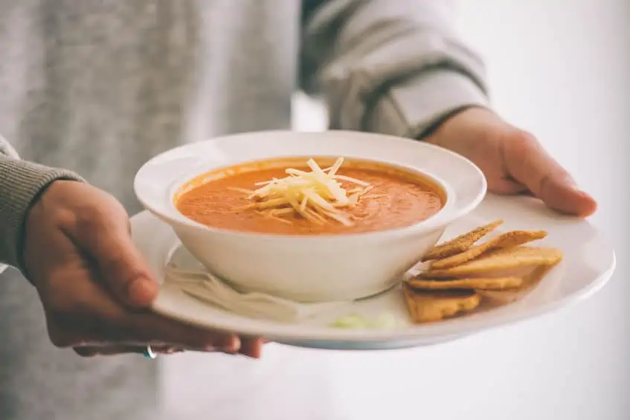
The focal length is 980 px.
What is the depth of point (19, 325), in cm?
76.9
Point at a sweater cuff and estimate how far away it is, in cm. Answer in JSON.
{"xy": [424, 103], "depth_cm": 73.2}
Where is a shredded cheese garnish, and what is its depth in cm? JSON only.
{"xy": [309, 195], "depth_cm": 53.9}
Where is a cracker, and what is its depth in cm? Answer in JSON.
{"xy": [500, 262], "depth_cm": 52.3}
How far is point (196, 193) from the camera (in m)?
0.589
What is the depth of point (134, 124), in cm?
80.2
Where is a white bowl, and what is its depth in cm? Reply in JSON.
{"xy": [309, 253], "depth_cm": 49.5}
